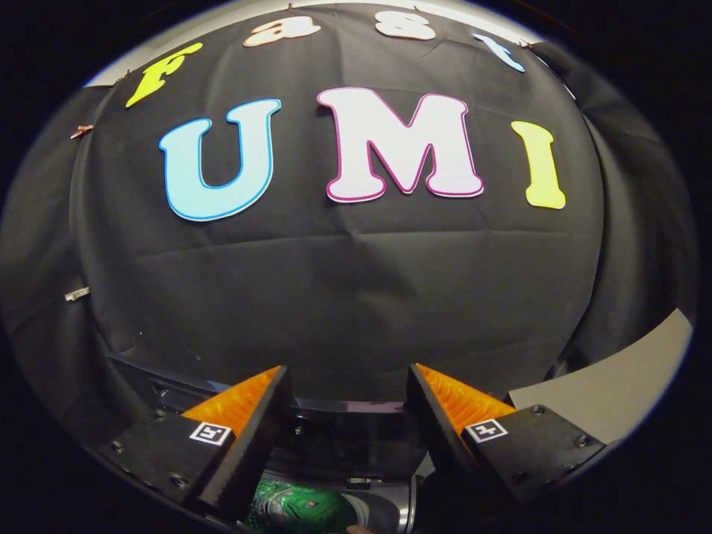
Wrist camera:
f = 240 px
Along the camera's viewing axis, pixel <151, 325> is 502 mm out.
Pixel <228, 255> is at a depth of 477 mm.
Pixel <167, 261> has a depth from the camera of 466 mm.
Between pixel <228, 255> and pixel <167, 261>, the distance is 188 mm.
